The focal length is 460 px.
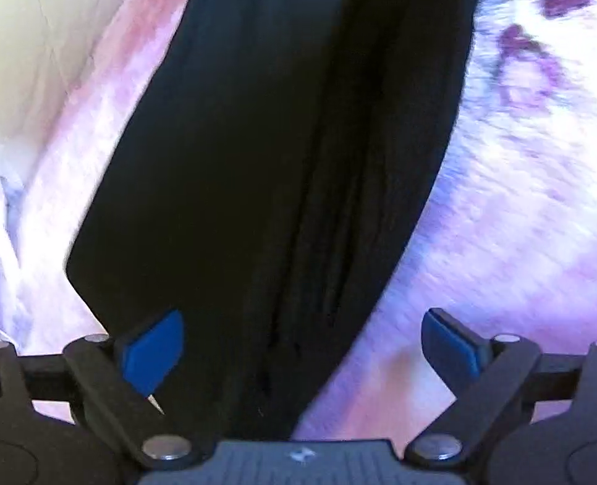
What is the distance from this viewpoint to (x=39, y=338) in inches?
21.92

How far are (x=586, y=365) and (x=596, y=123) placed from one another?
0.370 feet

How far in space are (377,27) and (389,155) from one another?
0.255 ft

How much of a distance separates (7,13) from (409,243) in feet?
2.987

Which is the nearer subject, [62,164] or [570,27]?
[570,27]

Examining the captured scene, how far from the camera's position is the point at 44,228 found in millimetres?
685

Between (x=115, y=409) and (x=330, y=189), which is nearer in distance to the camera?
(x=115, y=409)

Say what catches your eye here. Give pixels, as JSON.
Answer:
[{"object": "folded black knit garment", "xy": [312, 105]}]

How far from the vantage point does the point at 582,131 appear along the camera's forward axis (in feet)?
0.501

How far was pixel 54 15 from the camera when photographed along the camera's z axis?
720mm

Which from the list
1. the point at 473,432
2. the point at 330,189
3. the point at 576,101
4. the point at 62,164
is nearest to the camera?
the point at 473,432

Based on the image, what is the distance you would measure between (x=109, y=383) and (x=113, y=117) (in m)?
0.564

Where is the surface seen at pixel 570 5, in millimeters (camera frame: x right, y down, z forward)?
(126, -108, 165)

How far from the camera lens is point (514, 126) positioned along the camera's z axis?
175mm

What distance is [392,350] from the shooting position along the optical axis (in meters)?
0.190

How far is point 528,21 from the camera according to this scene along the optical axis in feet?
0.592

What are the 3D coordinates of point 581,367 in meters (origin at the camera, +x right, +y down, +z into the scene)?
(0.060, 0.028, 0.083)

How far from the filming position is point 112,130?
550mm
